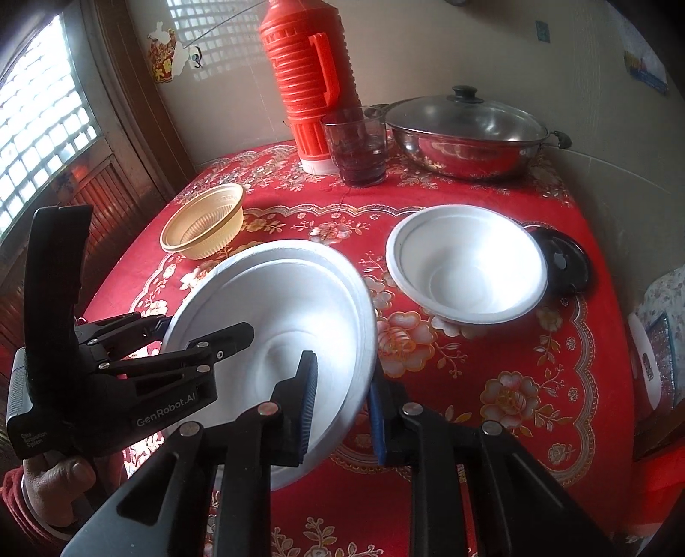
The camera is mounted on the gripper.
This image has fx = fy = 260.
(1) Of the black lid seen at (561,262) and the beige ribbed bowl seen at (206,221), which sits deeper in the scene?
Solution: The beige ribbed bowl is the more distant one.
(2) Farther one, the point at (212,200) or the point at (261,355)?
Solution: The point at (212,200), I'd say.
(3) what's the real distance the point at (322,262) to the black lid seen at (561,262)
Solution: My estimate is 0.233 m.
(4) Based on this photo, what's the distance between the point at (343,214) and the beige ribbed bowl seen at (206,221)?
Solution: It's about 0.238 m.
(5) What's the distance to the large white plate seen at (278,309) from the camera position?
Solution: It's about 0.185 m away.
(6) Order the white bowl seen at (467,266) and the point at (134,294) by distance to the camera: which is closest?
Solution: The closer one is the white bowl seen at (467,266).
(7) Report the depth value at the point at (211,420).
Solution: That's 0.140 m.
